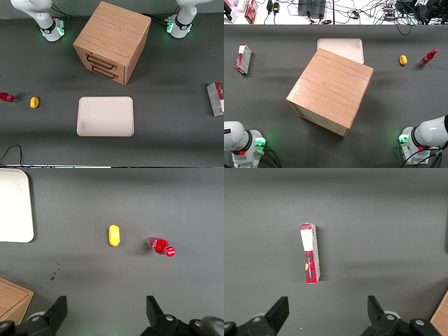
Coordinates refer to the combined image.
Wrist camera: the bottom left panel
<question>Farther one, the coke bottle at column 160, row 246 or the yellow lemon at column 115, row 235?</question>
<answer>yellow lemon</answer>
<question>The yellow lemon at column 115, row 235 to the cream tray at column 14, row 205, how far (cm)?</question>
<answer>40.2</answer>
<question>What depth would a depth sensor at the camera report for the spot at pixel column 150, row 311 (cm)?</question>
<answer>11.9</answer>
